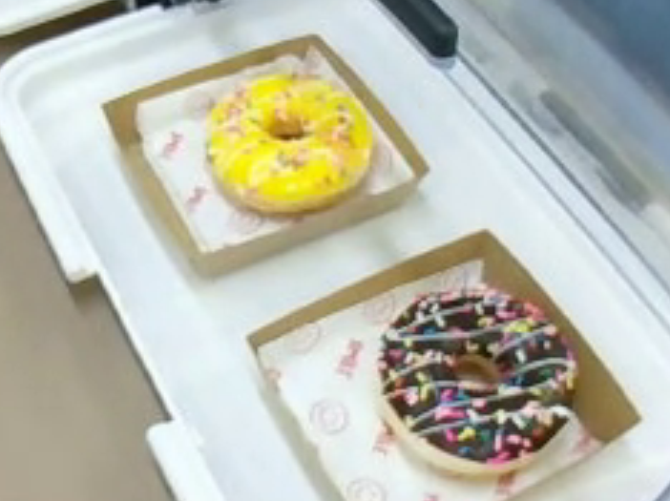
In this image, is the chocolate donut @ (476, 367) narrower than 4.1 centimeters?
No.

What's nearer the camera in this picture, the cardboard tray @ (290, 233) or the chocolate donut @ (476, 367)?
chocolate donut

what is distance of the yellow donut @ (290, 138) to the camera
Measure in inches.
22.1

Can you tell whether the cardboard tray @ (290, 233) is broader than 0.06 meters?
Yes.

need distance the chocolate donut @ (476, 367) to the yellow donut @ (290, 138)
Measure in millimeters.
175

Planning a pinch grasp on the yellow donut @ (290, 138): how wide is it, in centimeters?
9.0

